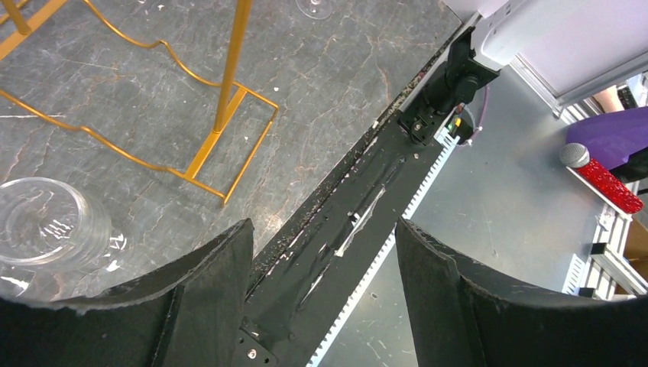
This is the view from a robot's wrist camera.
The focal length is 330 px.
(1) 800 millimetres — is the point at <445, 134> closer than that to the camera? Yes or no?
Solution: Yes.
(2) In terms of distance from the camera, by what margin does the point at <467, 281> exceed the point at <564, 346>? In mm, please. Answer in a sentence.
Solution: Along the optical axis, the point at <467, 281> is offset behind the point at <564, 346> by 30 millimetres.
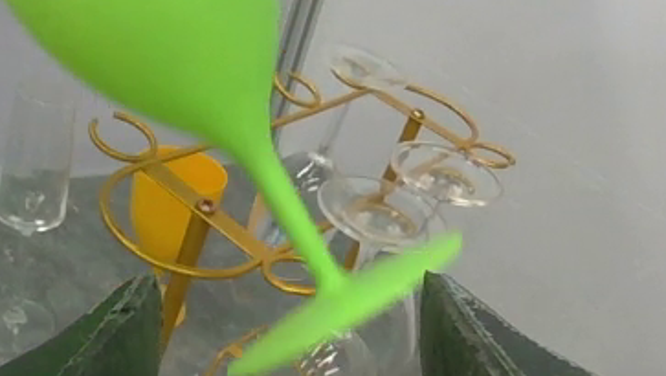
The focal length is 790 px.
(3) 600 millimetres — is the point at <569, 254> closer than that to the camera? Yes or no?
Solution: No.
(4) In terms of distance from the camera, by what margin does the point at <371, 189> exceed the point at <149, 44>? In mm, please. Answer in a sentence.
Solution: Along the optical axis, the point at <371, 189> is offset behind the point at <149, 44> by 230 millimetres.
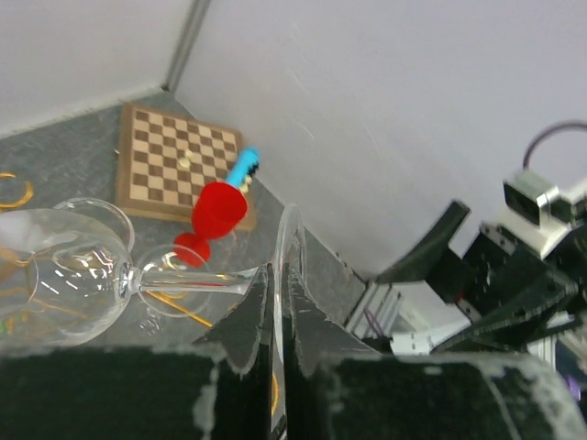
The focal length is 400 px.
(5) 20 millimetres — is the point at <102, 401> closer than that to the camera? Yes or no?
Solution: No.
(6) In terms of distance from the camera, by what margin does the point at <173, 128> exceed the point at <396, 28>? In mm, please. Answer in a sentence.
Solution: Along the optical axis, the point at <173, 128> is offset behind the point at <396, 28> by 180 millimetres.
